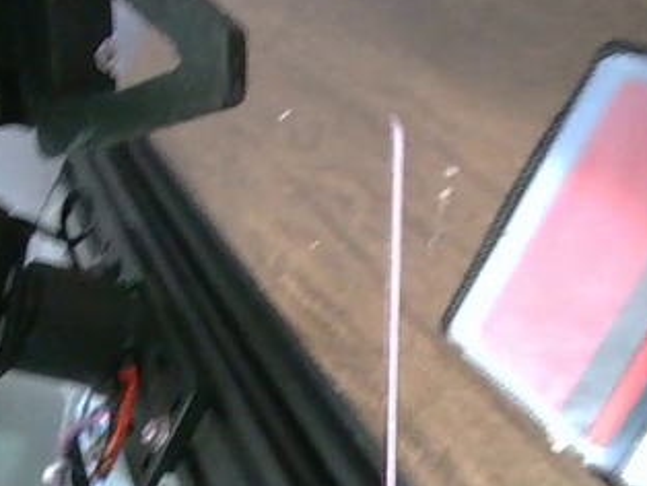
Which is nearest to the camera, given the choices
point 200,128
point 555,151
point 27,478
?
point 555,151

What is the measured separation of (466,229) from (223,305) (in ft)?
0.537

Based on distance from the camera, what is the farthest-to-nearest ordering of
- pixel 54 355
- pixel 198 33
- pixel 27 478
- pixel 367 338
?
1. pixel 27 478
2. pixel 54 355
3. pixel 367 338
4. pixel 198 33

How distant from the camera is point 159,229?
1.600 ft

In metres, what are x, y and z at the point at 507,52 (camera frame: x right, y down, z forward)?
(0.065, -0.067, 0.284)

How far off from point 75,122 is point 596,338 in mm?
136

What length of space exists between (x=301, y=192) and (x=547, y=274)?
6.70 inches

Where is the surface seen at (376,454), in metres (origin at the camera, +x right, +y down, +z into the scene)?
(0.018, 0.074, 0.275)

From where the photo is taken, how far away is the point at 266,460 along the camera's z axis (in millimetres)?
325

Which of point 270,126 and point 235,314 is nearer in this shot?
point 235,314

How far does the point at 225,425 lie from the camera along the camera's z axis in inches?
14.26

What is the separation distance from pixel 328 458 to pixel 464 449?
0.229ft

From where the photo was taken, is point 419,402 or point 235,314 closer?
point 419,402

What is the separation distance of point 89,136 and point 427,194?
14.3cm

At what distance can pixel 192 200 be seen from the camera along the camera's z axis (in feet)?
1.537

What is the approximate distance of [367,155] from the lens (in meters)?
0.335

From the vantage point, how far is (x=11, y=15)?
19.6 centimetres

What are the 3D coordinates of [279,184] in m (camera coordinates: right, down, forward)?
(-0.020, -0.027, 0.389)

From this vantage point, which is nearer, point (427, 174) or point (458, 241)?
point (458, 241)

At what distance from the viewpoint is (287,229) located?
37.1cm

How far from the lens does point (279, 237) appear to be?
1.227ft

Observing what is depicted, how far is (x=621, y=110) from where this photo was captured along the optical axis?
214 mm

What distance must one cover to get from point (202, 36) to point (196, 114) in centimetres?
1.5
